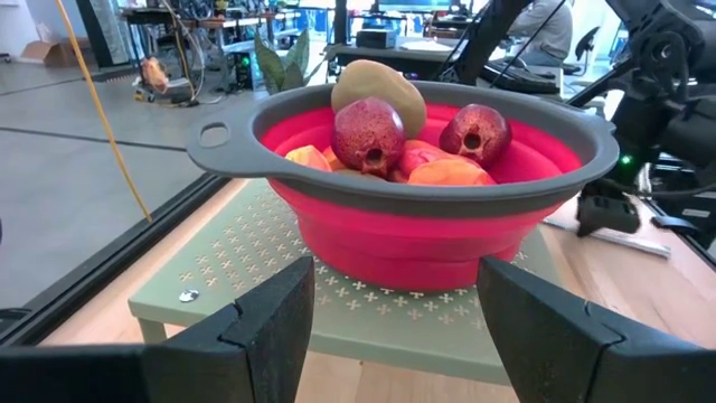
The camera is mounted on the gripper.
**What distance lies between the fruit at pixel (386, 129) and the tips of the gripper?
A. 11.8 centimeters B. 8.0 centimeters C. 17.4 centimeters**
A.

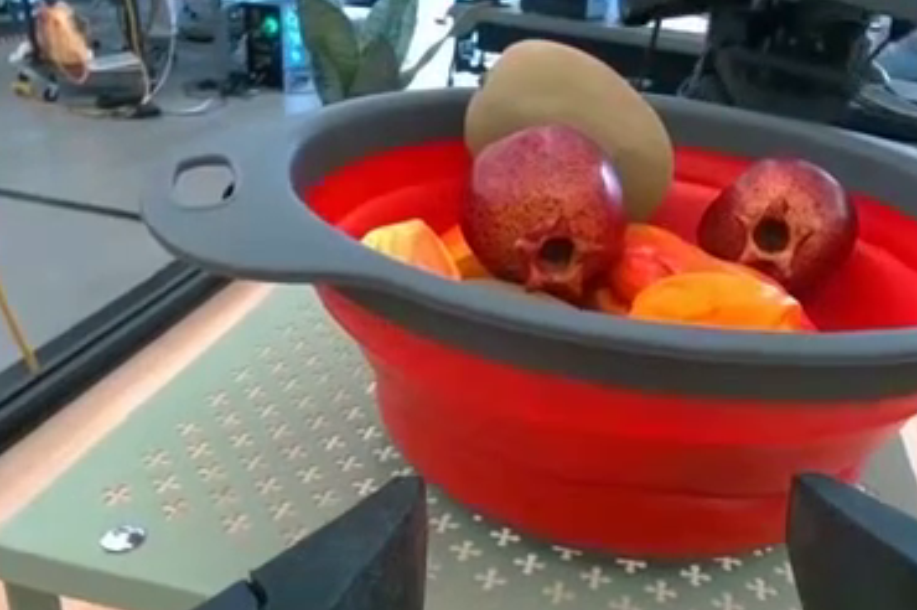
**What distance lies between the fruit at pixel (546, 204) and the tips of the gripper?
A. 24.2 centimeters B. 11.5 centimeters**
B.

